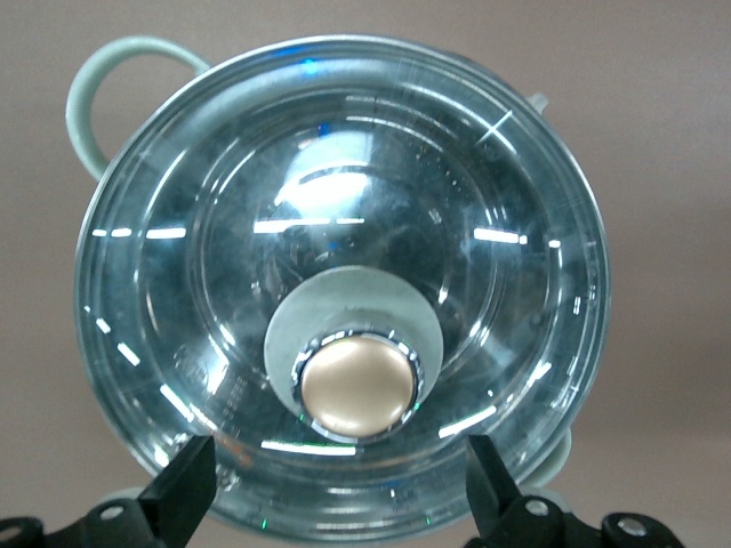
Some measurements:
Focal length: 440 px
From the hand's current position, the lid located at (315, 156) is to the left.
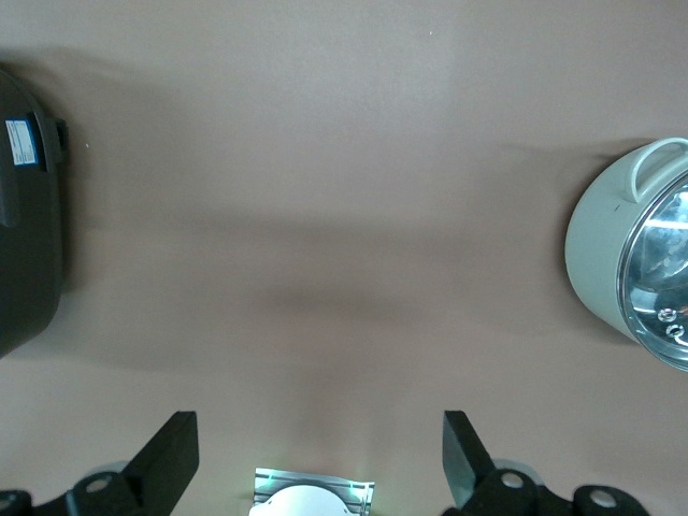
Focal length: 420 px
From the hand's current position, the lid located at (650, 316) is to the right.
